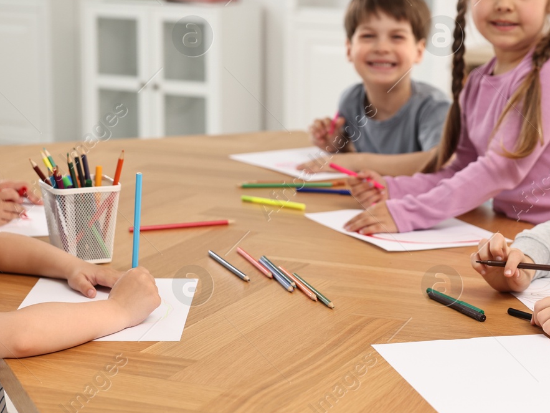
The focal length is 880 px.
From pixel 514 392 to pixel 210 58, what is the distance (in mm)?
3472

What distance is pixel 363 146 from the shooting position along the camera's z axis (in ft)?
7.30

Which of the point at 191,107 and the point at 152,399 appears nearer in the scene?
the point at 152,399

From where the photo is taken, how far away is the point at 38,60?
476 cm

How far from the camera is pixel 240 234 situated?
1.42 metres

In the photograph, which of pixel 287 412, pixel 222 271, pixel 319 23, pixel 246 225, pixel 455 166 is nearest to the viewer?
pixel 287 412

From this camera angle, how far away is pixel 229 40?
13.7ft

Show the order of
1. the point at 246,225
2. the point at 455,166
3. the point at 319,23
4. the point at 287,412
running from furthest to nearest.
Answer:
the point at 319,23 > the point at 455,166 > the point at 246,225 > the point at 287,412

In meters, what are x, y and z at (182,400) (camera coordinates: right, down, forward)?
(-0.09, 0.18, 0.86)

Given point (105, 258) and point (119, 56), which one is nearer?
point (105, 258)

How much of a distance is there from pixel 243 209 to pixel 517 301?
59 cm

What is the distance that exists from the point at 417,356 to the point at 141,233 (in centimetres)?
62

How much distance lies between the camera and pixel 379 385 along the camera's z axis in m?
0.88

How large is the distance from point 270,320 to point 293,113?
3.25 meters

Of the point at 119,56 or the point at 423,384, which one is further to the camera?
the point at 119,56

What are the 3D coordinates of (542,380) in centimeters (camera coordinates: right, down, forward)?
(27, 17, 88)

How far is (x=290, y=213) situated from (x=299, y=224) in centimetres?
7

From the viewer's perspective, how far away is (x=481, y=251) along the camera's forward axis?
1174 mm

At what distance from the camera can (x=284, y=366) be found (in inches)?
36.5

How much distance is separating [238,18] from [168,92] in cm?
50

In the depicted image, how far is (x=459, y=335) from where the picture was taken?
1.00m

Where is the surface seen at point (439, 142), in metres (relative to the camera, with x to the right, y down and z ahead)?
(0.37, -0.14, 1.95)

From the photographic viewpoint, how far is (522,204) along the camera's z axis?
5.14 feet
